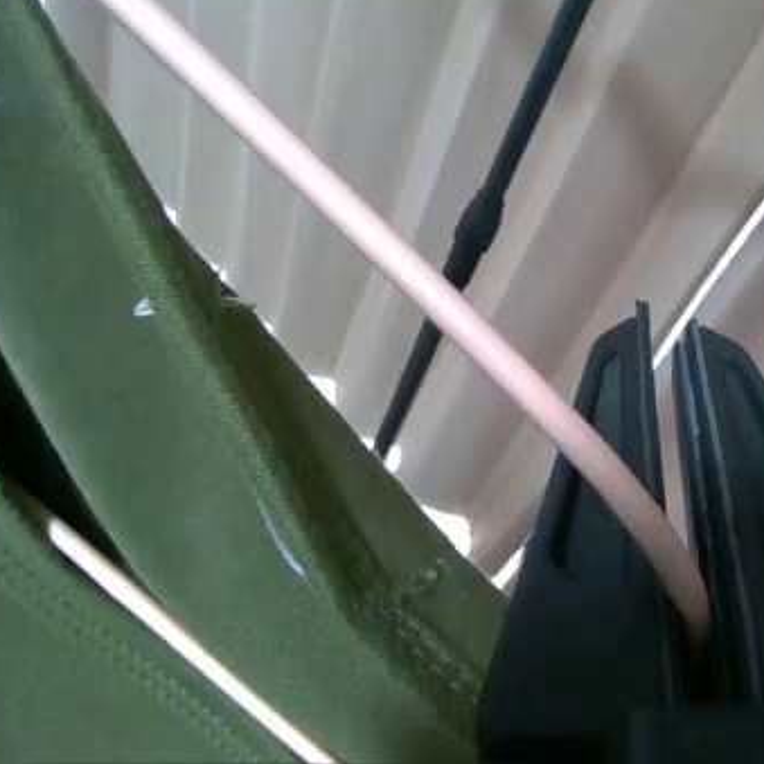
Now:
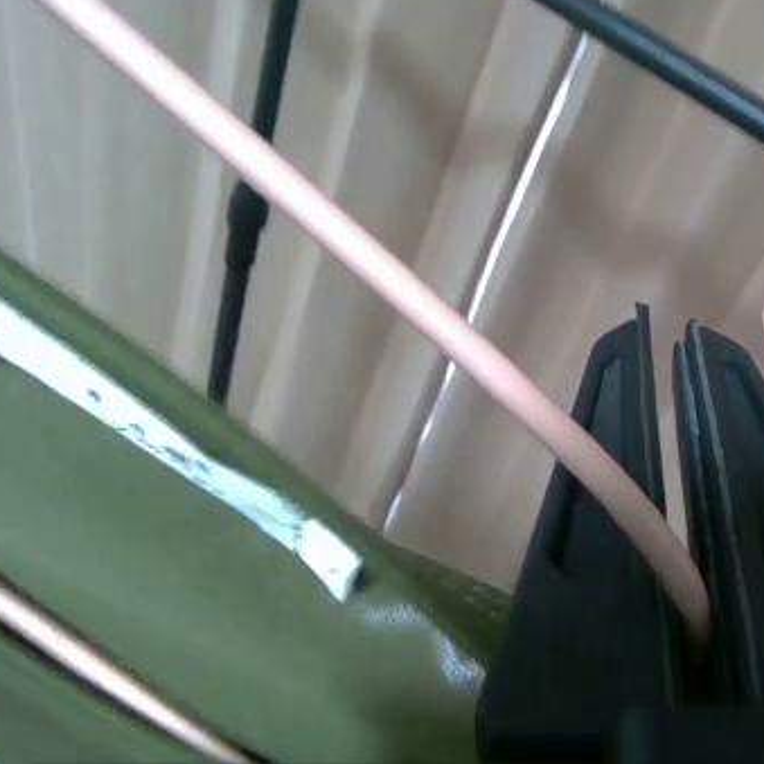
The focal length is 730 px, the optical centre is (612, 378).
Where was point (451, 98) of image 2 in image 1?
[680, 132]
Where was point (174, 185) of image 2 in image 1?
[376, 189]
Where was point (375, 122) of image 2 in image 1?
[596, 152]
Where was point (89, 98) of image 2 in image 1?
[310, 95]
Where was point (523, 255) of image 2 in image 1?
[727, 308]
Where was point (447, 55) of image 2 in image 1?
[690, 91]
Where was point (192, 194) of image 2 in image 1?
[391, 200]
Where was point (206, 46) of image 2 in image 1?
[434, 56]
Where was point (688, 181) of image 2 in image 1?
out of view
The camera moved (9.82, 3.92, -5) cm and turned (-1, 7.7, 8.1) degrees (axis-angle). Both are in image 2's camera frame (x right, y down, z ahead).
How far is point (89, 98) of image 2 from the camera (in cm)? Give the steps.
Match in image 1: (310, 95)
Lens distortion: too large to triangulate
Depth by eye ≈ 79.7 cm
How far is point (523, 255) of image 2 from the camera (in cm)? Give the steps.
Match in image 1: (727, 308)
Lens distortion: small
Without the rotation = (727, 308) rotated by (1, -7.7, -8.1) degrees = (617, 287)
Parallax in x = 617 − 523 = 94 px
Pixels from centre = 617 − 612 = 5 px
Depth = (focal length × move right − pixels from centre × move ahead) / parallax = (730 × 9.82 − 5 × (-5)) / 94 = (7168.6 − (-25)) / 94 = 7193.6 / 94 = 76.5 cm
